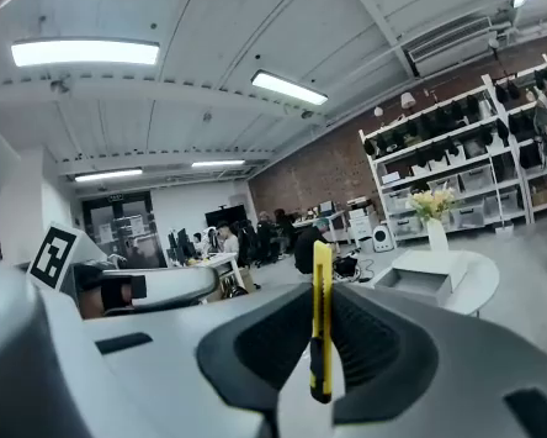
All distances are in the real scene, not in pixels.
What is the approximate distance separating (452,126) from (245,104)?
3001 mm

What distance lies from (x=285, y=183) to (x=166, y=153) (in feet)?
9.91

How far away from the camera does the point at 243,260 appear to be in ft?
10.17

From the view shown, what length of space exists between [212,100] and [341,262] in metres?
2.85

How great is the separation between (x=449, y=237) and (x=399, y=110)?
2.34 m

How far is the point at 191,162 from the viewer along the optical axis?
3.90m

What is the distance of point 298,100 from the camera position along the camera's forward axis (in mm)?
2820

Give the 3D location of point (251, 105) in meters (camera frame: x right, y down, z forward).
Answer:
(-0.397, -1.685, 2.519)

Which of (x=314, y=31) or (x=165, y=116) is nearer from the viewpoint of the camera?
(x=314, y=31)

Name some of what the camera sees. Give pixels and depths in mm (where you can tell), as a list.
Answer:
- yellow utility knife (322, 332)
- box (421, 280): 511 mm

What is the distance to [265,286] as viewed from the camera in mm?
3108

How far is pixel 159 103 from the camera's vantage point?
2.13 meters

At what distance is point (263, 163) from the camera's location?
549.6 centimetres

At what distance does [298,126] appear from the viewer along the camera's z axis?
153.12 inches

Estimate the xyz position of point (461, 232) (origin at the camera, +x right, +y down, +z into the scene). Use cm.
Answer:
(265.3, 30.9, 180.3)

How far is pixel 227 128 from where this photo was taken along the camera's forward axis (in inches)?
131.22

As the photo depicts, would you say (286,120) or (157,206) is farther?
(157,206)

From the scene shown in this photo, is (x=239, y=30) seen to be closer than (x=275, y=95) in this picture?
Yes
